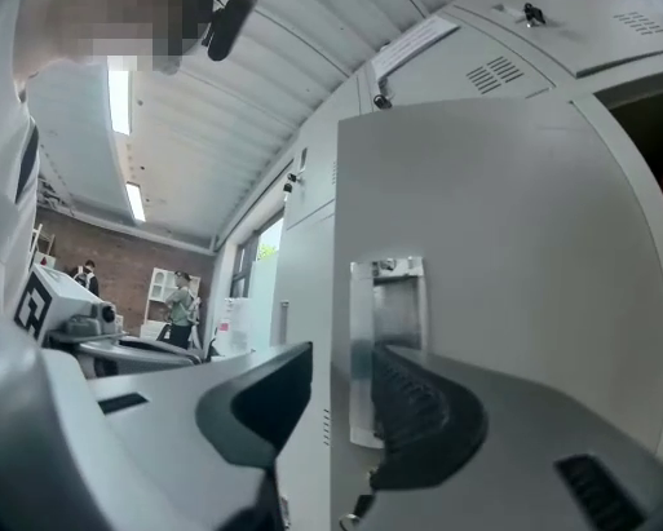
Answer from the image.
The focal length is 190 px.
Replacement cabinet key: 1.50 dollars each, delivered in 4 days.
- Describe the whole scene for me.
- A two-jawed gripper is held up in front of a grey metal cabinet door in an indoor room. Further back there are people, a brick wall and a window, and long lights hang below a pale ceiling.
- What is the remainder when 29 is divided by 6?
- The remainder is 5, because 6 times 4 is 24 and 29 minus 24 is 5.
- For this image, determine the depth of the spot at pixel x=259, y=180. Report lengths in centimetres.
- I'd say 224.9 centimeters.
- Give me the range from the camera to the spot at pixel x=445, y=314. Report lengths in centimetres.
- 10.7 centimeters.
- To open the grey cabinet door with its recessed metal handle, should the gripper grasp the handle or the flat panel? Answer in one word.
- Handle
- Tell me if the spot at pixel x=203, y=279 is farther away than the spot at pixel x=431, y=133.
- yes
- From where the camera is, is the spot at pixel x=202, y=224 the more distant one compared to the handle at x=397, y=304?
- yes
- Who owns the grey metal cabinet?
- Can't tell from the photo.
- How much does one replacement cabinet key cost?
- One replacement cabinet key costs 1.50 dollars.
